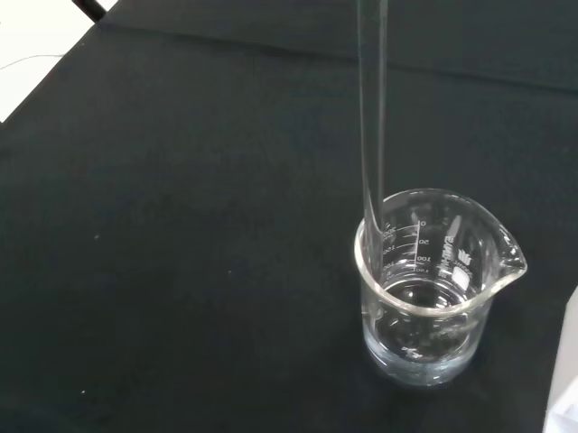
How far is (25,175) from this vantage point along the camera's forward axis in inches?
17.46

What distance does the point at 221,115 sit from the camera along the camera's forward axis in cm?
46.0

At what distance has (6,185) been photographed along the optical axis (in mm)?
439

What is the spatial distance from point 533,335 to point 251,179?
216 mm

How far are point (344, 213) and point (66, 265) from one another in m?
0.20

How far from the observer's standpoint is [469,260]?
0.936 ft

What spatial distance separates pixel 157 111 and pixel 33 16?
1.25 meters

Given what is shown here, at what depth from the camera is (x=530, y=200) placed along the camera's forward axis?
1.228 ft

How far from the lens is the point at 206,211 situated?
400mm

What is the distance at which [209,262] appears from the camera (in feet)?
1.22

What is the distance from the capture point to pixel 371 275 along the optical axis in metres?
0.27

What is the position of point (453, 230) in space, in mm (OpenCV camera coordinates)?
(82, 7, 280)

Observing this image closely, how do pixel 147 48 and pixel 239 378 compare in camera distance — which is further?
pixel 147 48

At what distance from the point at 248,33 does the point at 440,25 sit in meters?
0.18

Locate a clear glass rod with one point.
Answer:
(370, 116)

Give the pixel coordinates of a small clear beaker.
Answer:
[432,287]

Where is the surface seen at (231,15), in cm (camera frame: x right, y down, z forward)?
(-5.9, -19.9, 54.5)

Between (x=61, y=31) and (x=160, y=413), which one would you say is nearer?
(x=160, y=413)

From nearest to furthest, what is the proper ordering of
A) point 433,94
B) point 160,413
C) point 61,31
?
point 160,413 < point 433,94 < point 61,31
